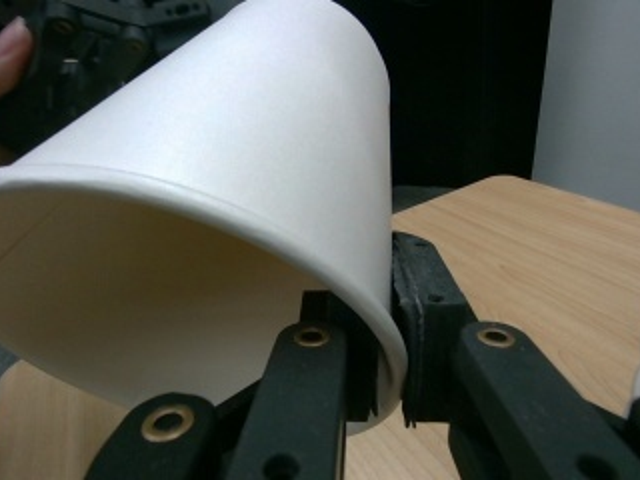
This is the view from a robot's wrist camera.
From the lens, the cup at x=197, y=181 is about 0.06 m away.
The depth at the spot at pixel x=555, y=75 is 1.47 m.
Seen from the camera, the spot at pixel x=5, y=247 lies at a depth of 0.09 m.
Depth-wise, of the spot at pixel x=289, y=81 and the spot at pixel x=87, y=209, the nearer is the spot at pixel x=289, y=81.
